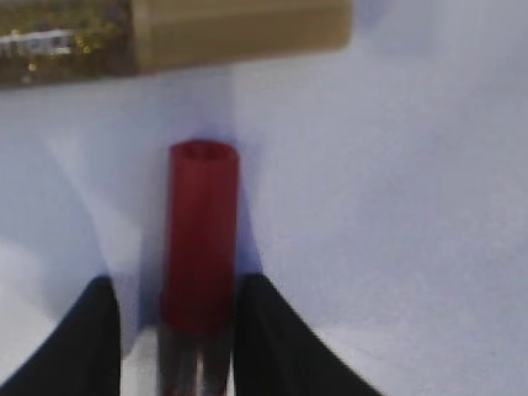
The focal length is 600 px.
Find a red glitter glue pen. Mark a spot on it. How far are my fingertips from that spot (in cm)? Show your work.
Where the fingertips would meet: pixel (174, 294), depth ~ 12.1 cm
Red glitter glue pen: pixel (198, 252), depth ~ 10.4 cm
Ahead = object depth - fingertip depth = 10.4 - 12.1 = -1.7 cm
Right of the fingertips ~ 0.4 cm
Down from the fingertips ~ -1.1 cm
Straight-line distance = sqrt(ahead**2 + right**2 + down**2) = sqrt((-1.7)**2 + 0.4**2 + (-1.1)**2) = 2.1 cm
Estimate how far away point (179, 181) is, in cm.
10.2
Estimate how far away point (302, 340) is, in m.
0.09
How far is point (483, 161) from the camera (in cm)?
10.9
